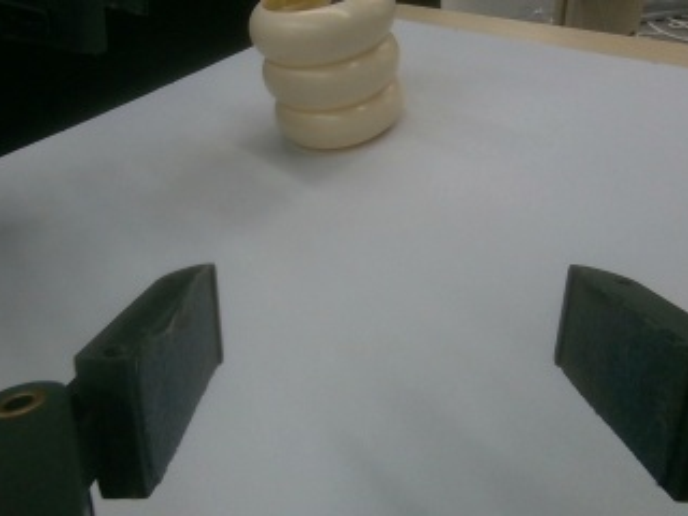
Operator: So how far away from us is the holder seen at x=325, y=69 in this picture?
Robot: approx. 31.2 cm
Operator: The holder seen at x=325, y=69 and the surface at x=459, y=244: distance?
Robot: approx. 14.9 cm
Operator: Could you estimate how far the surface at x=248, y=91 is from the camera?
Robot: approx. 45.9 cm
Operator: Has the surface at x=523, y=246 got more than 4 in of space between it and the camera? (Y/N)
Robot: Y
